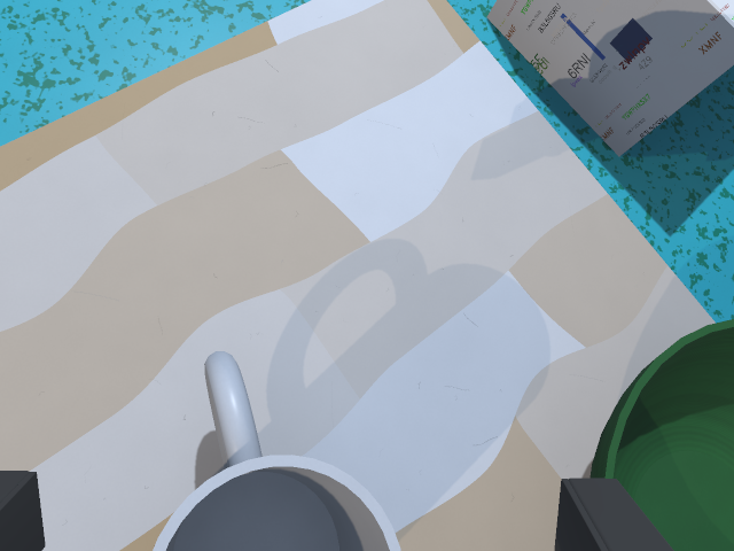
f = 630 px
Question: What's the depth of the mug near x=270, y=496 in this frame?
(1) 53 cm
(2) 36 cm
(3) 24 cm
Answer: 3

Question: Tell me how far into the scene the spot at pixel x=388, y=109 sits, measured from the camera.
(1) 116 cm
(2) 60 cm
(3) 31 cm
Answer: 3

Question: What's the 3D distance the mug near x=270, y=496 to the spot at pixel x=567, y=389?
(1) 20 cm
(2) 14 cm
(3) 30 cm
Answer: 2

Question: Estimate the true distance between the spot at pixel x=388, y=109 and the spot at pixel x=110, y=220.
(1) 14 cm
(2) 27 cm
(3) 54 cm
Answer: 1

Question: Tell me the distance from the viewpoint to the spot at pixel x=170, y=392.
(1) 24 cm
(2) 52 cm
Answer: 1

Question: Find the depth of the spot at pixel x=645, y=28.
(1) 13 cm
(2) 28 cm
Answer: 2

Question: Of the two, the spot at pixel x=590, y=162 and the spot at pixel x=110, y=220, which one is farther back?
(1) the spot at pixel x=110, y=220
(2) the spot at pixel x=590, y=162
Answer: 2

